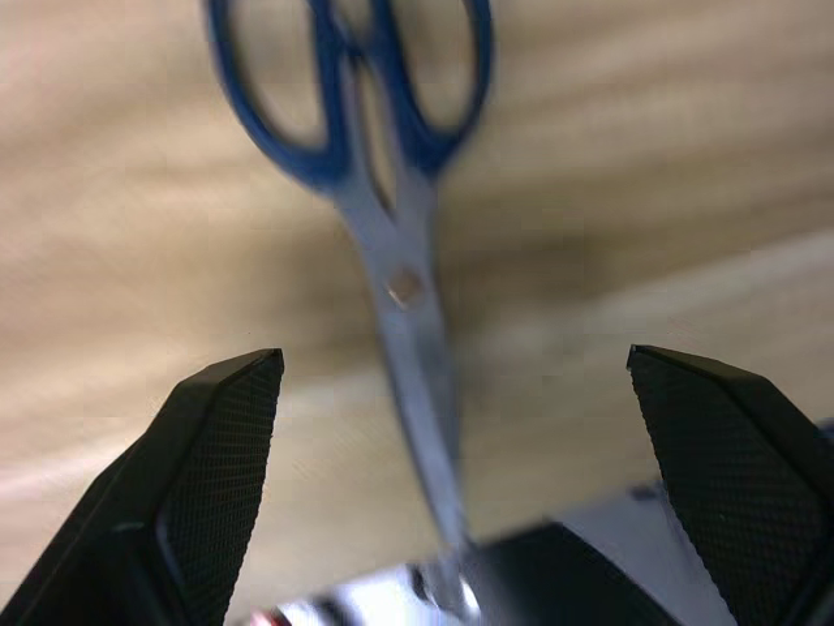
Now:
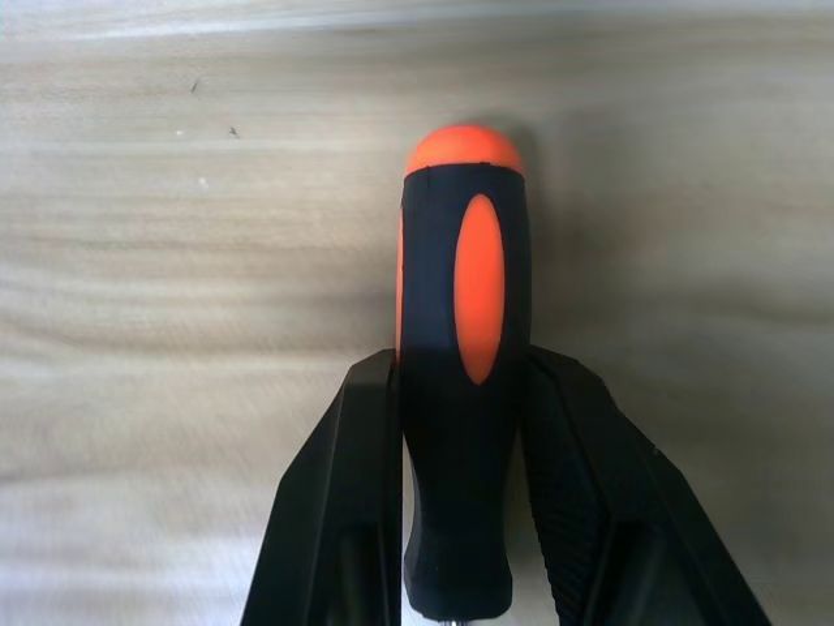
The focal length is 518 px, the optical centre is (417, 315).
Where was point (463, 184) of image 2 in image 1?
out of view
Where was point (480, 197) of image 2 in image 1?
out of view
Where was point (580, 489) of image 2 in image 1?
on the gripper
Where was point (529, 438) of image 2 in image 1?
on the gripper
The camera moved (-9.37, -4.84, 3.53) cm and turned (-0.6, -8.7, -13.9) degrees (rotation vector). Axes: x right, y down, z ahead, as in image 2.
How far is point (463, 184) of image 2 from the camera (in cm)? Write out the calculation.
In image 1: out of view, so can't triangulate
Depth ~ 8.5 cm
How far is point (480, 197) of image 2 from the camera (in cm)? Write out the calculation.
In image 1: out of view, so can't triangulate
Depth ~ 8.5 cm
